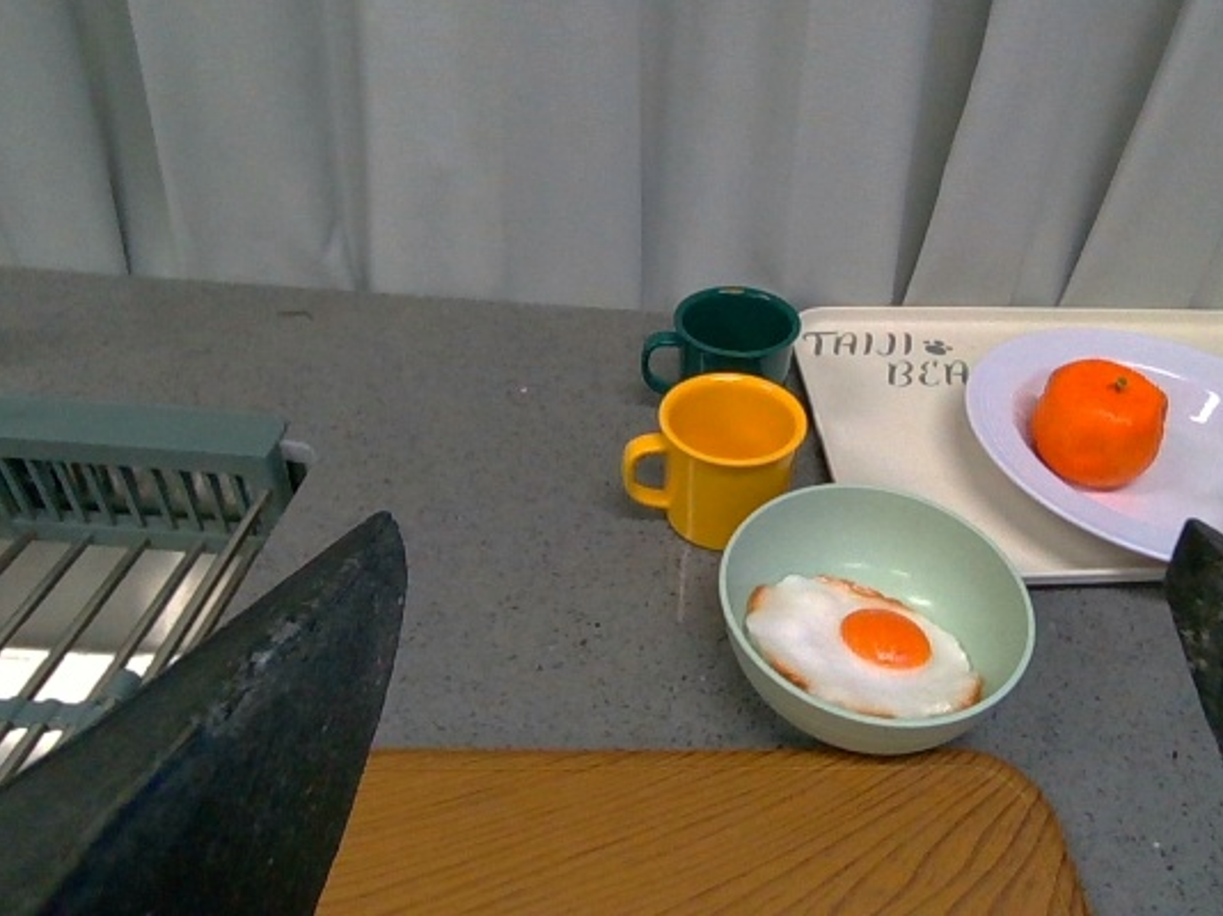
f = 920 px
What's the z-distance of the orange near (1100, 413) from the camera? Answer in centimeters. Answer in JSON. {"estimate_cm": 51.5}
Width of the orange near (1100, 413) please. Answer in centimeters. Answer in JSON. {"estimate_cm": 7.0}
